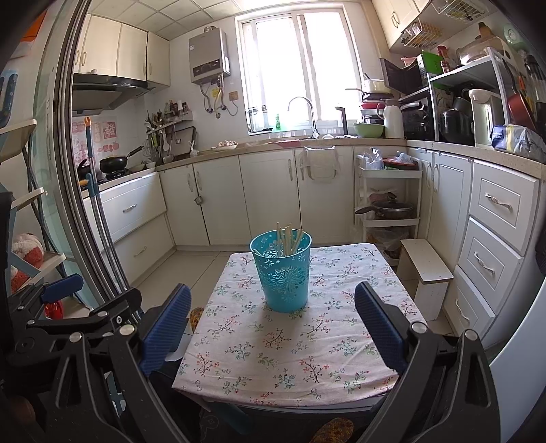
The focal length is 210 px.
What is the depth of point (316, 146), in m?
1.187
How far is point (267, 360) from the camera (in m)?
0.330
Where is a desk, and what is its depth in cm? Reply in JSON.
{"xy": [273, 361], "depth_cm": 32.5}
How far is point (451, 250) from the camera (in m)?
0.675
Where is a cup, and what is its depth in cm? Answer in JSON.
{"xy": [282, 273], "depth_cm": 39.8}
